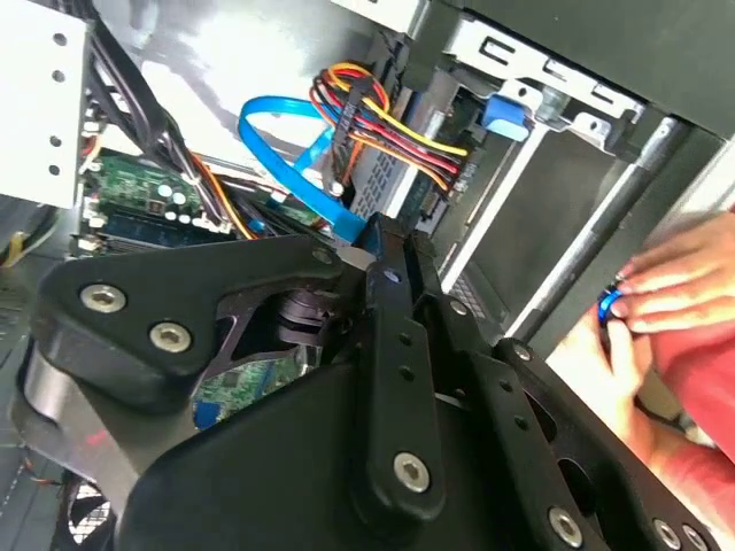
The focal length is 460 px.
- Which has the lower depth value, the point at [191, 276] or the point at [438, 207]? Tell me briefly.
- The point at [191, 276].
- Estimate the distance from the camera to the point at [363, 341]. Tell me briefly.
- About 0.09 m from the camera.
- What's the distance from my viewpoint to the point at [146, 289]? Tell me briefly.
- 0.07 m or so.
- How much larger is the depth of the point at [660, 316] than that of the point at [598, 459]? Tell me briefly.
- I'd say 0.31 m.
